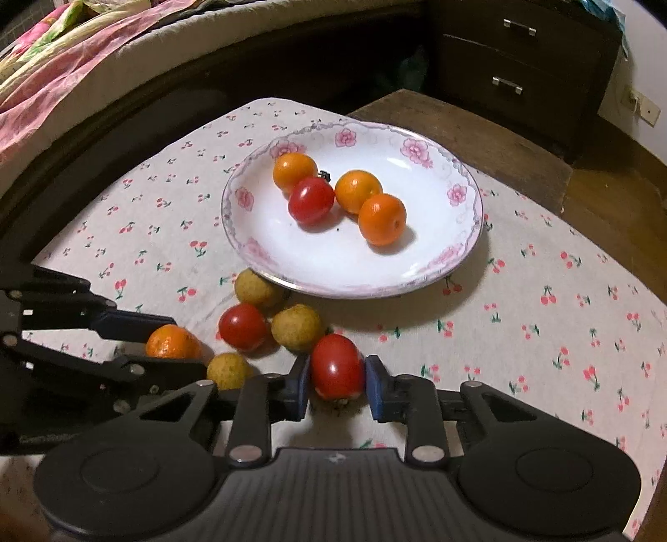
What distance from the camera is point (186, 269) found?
0.214 m

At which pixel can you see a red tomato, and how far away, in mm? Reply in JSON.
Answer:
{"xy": [335, 366], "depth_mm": 133}

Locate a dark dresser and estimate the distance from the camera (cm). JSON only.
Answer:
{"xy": [512, 63], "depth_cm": 58.6}

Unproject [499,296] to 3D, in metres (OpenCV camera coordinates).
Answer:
(0.111, 0.004, 0.191)

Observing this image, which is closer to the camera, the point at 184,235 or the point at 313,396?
the point at 313,396

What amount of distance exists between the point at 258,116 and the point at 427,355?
33.6 cm

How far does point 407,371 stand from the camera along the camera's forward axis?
17.0cm

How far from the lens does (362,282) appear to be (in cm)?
19.3

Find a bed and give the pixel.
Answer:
(62, 63)

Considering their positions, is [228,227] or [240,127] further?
[240,127]

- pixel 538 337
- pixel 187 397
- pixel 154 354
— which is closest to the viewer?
pixel 187 397

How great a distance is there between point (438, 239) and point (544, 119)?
0.840 meters

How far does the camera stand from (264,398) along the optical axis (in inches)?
3.27

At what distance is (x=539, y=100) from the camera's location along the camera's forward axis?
24.35 inches

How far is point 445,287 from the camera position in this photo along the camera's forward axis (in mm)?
197

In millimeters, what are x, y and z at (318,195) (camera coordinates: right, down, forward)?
(-12, -64, 205)

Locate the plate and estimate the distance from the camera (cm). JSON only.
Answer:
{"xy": [250, 199], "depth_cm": 22.3}

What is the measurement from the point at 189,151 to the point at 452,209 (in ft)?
0.930

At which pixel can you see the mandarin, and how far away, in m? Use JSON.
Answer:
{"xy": [169, 342], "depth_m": 0.151}

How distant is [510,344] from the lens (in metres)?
0.172

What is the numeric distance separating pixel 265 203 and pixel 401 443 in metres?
0.192

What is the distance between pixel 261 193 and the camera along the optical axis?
0.757ft
